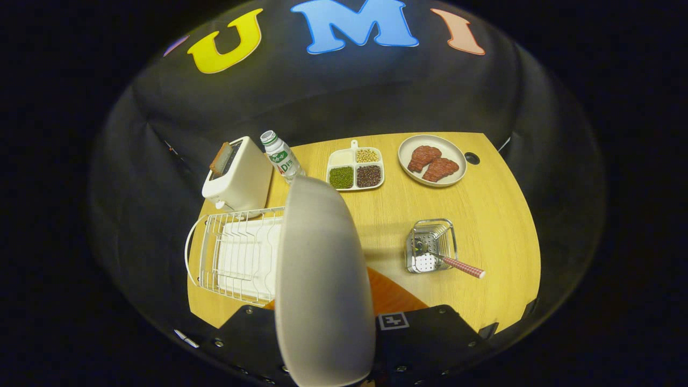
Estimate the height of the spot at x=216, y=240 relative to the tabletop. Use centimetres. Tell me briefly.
It's 2.7cm up.
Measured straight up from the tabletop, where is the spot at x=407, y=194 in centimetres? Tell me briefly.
It's 0.0cm up.
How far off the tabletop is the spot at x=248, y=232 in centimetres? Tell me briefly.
It's 1.7cm up.
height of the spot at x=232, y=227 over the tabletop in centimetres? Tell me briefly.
Its height is 2.1cm.
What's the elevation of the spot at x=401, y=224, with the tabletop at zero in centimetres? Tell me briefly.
Its height is 0.0cm.
